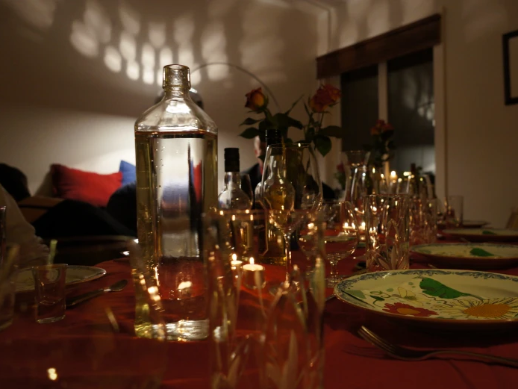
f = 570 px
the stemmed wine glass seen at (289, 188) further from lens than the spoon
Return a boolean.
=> True
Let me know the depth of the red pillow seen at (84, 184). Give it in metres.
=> Approximately 2.84 meters.
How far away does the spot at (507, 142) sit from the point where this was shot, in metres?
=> Approximately 2.78 meters.
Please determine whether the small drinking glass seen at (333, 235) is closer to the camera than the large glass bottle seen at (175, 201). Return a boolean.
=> False
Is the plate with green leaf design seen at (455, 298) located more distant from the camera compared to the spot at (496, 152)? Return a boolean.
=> False
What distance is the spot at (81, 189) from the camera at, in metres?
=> Approximately 2.81 meters.
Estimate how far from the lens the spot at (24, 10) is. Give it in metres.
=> Approximately 2.78 meters.
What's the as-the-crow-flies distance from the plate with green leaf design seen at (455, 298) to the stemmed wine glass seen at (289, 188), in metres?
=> Approximately 0.32 meters.
